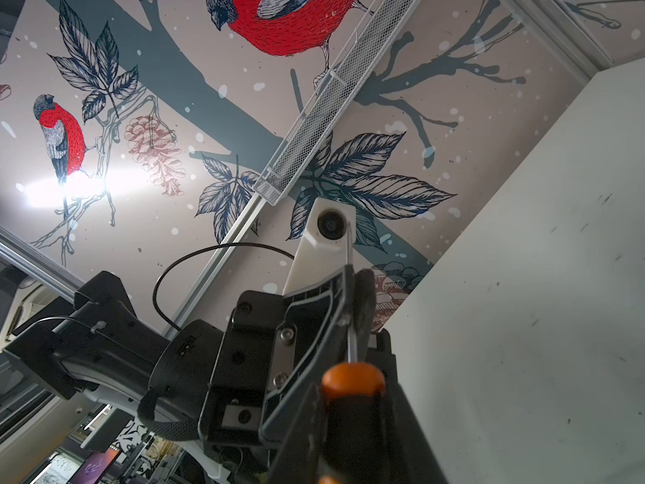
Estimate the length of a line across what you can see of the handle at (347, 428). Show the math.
Real size ≈ 1.4 cm
Edges: (327, 428), (378, 430)
Size in pixels = √((378 − 327)² + (430 − 428)²) = 51 px
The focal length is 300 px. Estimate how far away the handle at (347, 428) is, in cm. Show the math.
Distance = focal length × real size / size in pixels = 300 × 1.4 / 51 = 8.2 cm
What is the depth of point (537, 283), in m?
0.343
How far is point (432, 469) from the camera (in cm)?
6.2
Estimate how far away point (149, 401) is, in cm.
21.9
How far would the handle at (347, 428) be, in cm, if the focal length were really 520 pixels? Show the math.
Distance = focal length × real size / size in pixels = 520 × 1.4 / 51 = 14.3 cm
